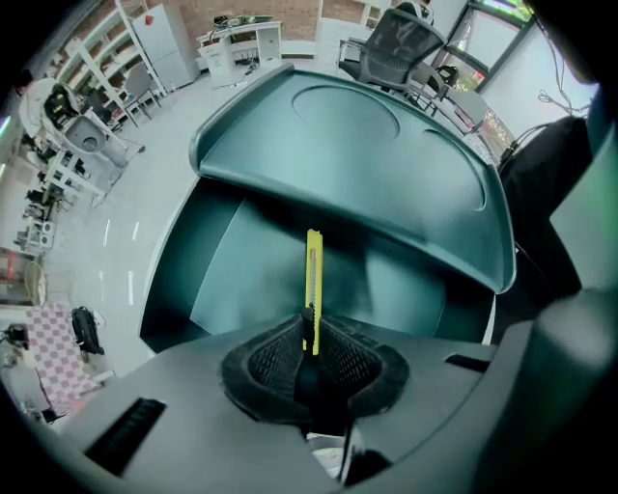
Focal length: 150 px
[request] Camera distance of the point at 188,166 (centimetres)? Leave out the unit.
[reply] 145.2
